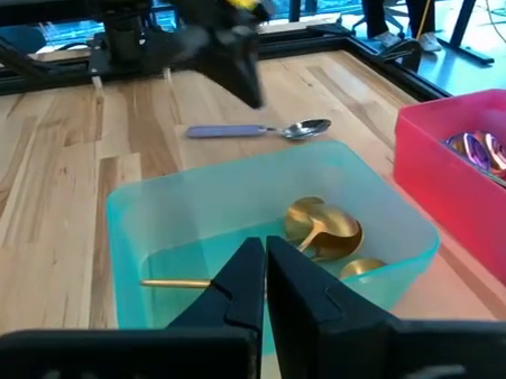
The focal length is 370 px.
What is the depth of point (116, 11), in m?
0.522
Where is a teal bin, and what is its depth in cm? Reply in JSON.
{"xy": [185, 215], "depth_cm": 29.1}
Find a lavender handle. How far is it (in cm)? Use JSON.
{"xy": [203, 131], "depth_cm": 44.4}
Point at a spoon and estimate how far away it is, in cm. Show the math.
Position in the image: (307, 128)
Edges: (188, 136), (328, 128)
Size in pixels = √((328 − 188)² + (136 − 128)²) = 140 px
Actual size ≈ 16.8 cm
Depth = focal length × actual size ÷ size in pixels = 370 × 16.8 ÷ 140 = 44.4 cm
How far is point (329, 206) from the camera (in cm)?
29.3
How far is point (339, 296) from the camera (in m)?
0.068
